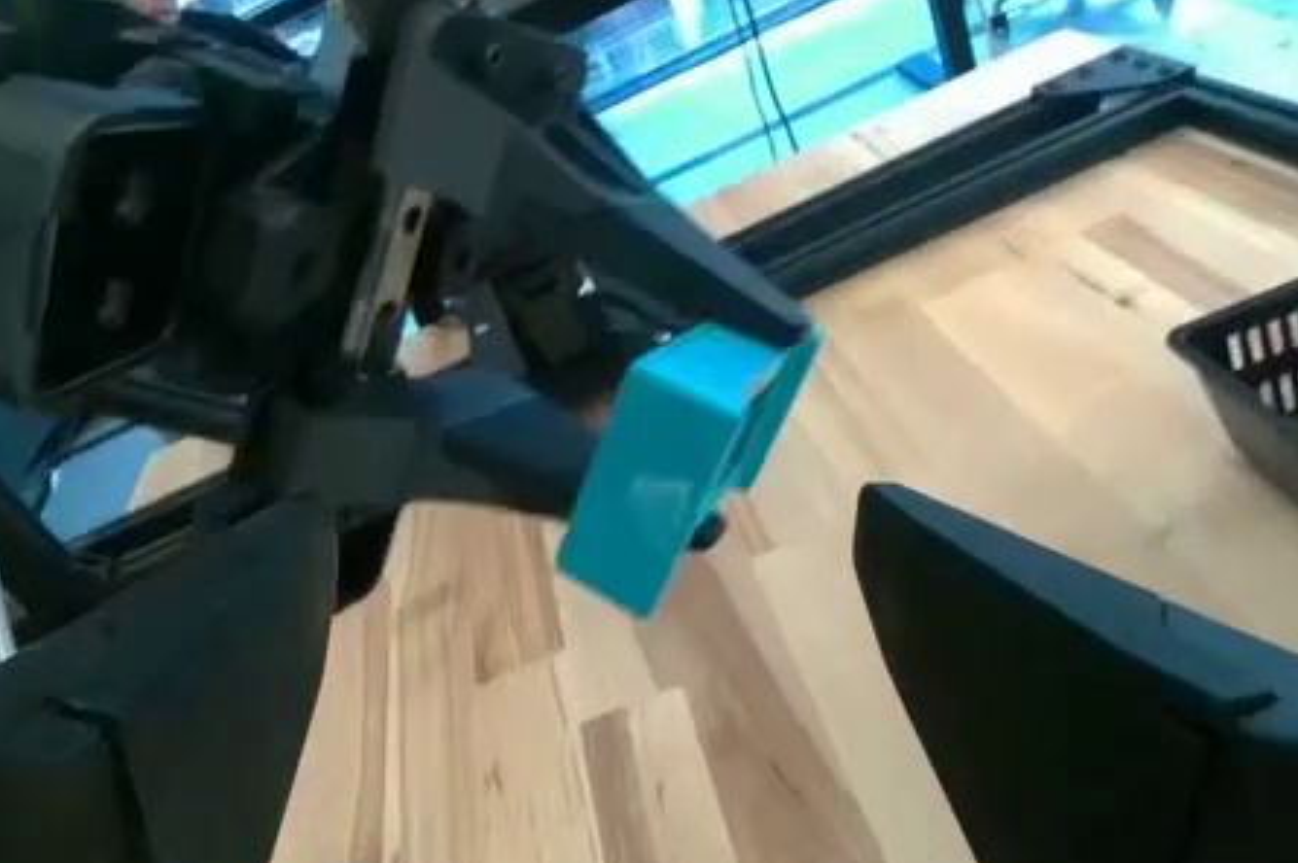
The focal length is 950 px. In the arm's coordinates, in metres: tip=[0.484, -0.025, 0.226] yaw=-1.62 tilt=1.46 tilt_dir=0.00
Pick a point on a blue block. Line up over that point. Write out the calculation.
Blue block: at (713, 389)
Going straight down, the gripper lands: below the picture
Error right in the picture ≈ 0.016 m
Error up in the picture ≈ 0.021 m
Picture right, in the arm's axes = (cos(yaw), sin(yaw)) = (cos(-1.62), sin(-1.62)) = (-0.049, -0.999)
Picture up, in the arm's axes = (-sin(yaw), cos(yaw)) = (0.999, -0.049)
Move = error right · picture right + error up · picture up = 0.016 · (-0.049, -0.999) + 0.021 · (0.999, -0.049) = (0.020, -0.017) m
New position = tip + move = (0.484, -0.025) + (0.020, -0.017) = (0.504, -0.042) m
Length of the move = √(0.020² + (-0.017)²) = 0.026 m
Lined up already (within 0.02 m)? 0.026 ≥ 0.02, so no
